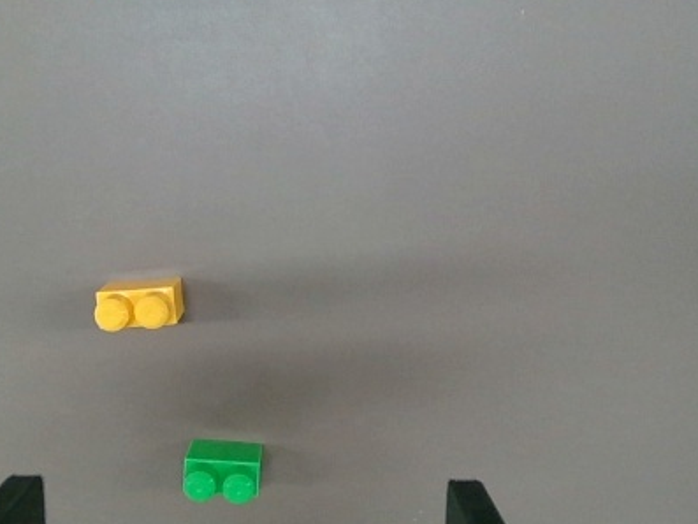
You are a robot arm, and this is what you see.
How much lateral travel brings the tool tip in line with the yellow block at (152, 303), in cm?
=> With respect to the gripper tips, the lateral displacement of the yellow block at (152, 303) is 10.0 cm left.
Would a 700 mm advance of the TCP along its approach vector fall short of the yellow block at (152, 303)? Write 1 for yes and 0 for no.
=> 0
